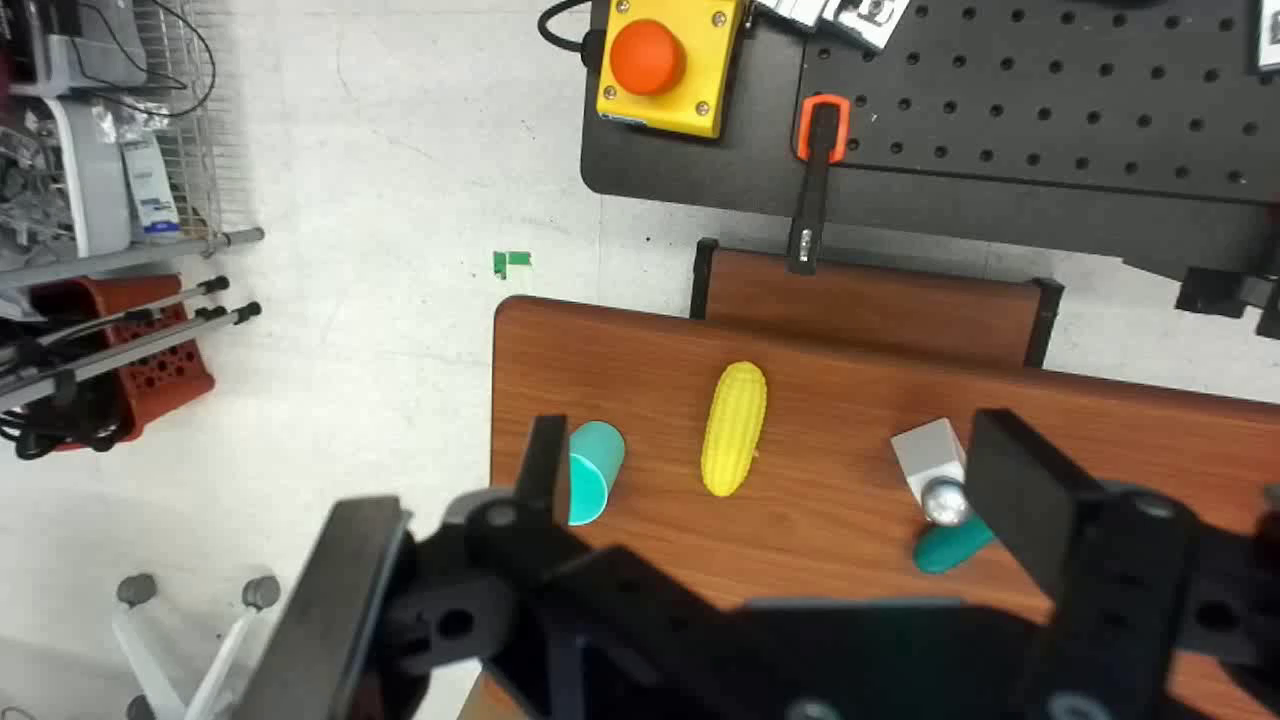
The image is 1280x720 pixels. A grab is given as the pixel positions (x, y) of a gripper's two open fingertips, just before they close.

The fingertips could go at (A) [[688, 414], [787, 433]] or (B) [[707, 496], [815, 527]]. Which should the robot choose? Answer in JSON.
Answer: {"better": "A", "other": "misses"}

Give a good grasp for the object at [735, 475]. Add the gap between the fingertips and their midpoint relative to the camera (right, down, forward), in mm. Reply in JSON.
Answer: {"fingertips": [[697, 413], [777, 433]], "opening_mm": 50, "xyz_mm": [57, 37, 446]}

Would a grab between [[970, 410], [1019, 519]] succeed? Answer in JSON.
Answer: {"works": false, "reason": "misses"}

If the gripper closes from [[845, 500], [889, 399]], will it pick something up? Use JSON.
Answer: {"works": false, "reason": "misses"}

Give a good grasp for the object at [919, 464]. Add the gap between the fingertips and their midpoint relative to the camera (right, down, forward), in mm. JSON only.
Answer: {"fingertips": [[888, 492], [980, 454]], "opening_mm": 52, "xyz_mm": [158, 61, 399]}

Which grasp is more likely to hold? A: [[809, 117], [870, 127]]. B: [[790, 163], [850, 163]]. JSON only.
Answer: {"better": "B", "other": "slips"}

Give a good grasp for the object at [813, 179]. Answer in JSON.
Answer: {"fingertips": [[785, 183], [845, 186]]}

